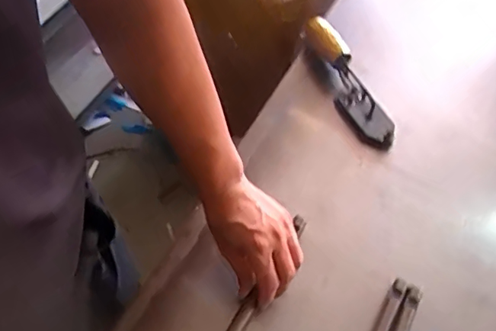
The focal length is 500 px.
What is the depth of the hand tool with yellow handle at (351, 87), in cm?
76.1
